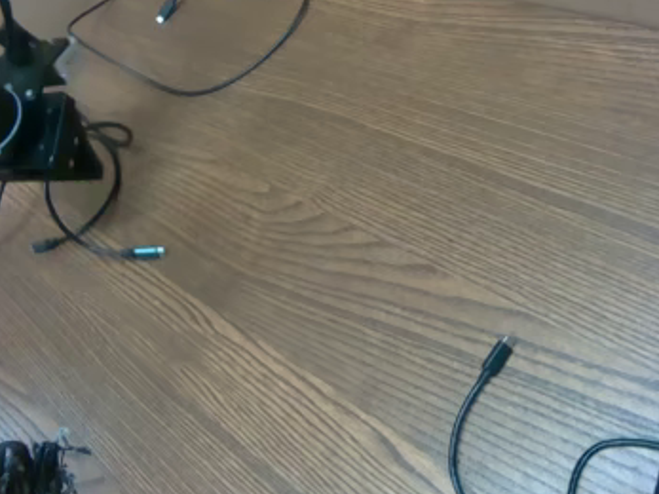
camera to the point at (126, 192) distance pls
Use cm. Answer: 65.5cm.
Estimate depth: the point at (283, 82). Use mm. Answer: 628mm.
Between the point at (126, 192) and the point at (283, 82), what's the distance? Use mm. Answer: 201mm.
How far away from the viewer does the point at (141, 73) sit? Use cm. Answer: 73.6cm.
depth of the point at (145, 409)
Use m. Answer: 0.527m.
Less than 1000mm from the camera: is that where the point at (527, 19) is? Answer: Yep.
